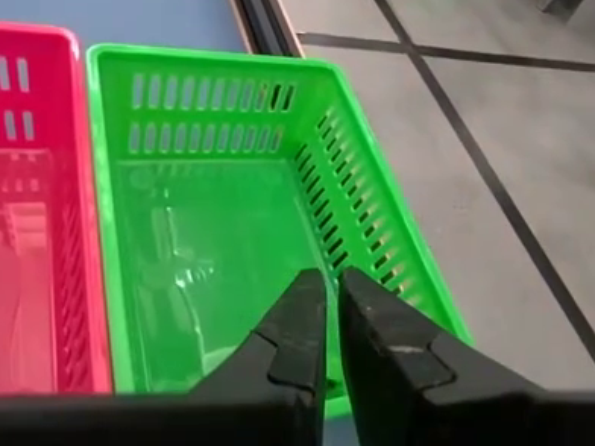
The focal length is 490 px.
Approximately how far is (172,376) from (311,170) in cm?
11.8

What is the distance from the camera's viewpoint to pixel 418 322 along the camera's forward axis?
0.257 feet

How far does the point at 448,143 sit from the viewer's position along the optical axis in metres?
1.77

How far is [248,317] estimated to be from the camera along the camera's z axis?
0.673 ft

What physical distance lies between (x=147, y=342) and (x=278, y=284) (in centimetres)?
6.1

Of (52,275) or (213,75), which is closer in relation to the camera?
(52,275)

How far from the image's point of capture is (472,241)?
151.5 centimetres

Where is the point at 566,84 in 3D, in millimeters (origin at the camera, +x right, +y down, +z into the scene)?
(1266, -654, 2351)

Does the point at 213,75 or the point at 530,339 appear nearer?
the point at 213,75

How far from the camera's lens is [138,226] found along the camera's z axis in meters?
0.21

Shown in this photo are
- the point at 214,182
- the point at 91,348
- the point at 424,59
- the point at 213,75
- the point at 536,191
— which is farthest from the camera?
the point at 424,59

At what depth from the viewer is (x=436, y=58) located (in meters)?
2.09

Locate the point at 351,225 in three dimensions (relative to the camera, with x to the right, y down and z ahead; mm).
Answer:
(23, 1, 219)

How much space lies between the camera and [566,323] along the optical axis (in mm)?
1445

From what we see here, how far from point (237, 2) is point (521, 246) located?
1.46m

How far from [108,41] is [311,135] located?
13.3 cm

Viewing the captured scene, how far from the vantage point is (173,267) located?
206mm

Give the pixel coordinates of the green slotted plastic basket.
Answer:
(251, 140)
